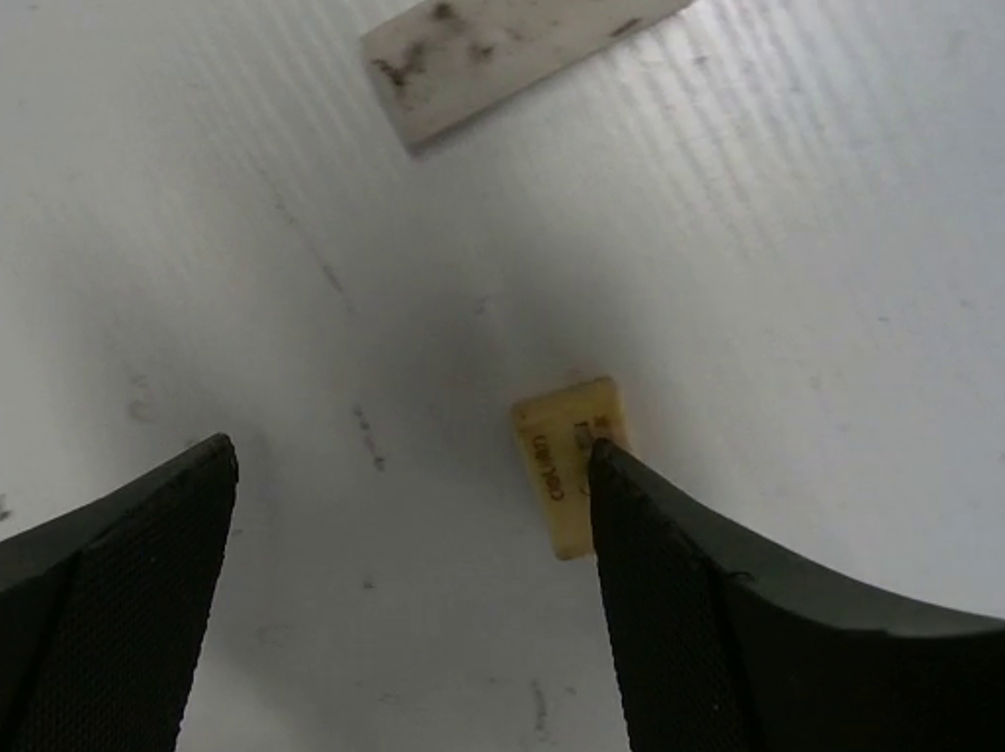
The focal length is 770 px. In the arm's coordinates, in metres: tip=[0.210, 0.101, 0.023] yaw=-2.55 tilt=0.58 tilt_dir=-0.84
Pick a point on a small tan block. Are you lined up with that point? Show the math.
Small tan block: at (562, 424)
Spot straight below the gripper: (420, 422)
Error right in the image: about 0.030 m
Error up in the image: about 0.003 m
Image right, in the arm's axes = (cos(yaw), sin(yaw)) = (cos(-2.55), sin(-2.55)) = (-0.830, -0.558)
Image up, in the arm's axes = (-sin(yaw), cos(yaw)) = (0.558, -0.830)
Move = error right * image right + error up * image up = 0.030 * (-0.830, -0.558) + 0.003 * (0.558, -0.830) = (-0.023, -0.019) m
Target = tip + move = (0.210, 0.101) + (-0.023, -0.019) = (0.187, 0.082) m
Distance to move = sqrt((-0.023)^2 + (-0.019)^2) = 0.030 m
Lined up (within 0.02 m)? 0.030 >= 0.02, so no
